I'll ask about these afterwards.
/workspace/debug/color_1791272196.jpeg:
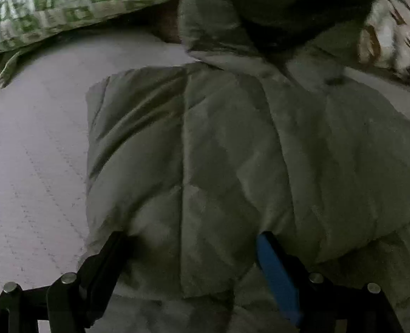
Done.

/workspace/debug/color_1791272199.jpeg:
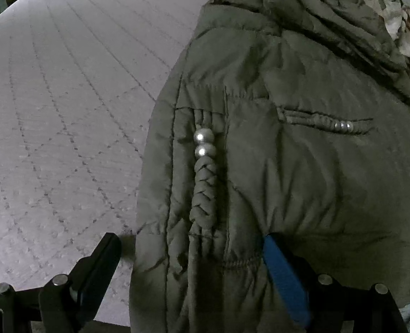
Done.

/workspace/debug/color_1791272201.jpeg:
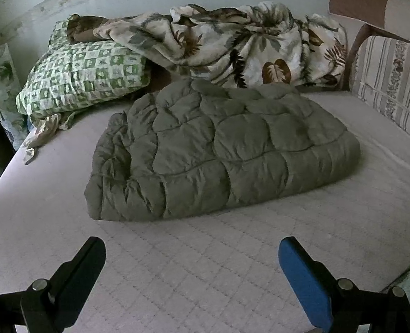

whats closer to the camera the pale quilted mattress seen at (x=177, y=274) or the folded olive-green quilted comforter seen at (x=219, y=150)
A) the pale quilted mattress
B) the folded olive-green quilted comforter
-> A
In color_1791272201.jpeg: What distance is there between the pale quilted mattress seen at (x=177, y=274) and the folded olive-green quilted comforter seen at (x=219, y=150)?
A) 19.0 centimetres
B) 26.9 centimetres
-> A
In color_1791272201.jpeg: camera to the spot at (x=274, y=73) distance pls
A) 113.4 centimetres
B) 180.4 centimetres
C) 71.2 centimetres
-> C
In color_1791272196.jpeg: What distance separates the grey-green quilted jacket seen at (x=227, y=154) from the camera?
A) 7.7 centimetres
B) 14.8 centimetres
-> B
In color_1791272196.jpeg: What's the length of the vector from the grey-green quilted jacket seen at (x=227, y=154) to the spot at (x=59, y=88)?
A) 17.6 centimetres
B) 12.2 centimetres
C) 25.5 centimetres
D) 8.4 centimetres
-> C
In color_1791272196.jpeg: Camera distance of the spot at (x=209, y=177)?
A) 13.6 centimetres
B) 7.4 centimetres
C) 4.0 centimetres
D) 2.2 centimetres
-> A
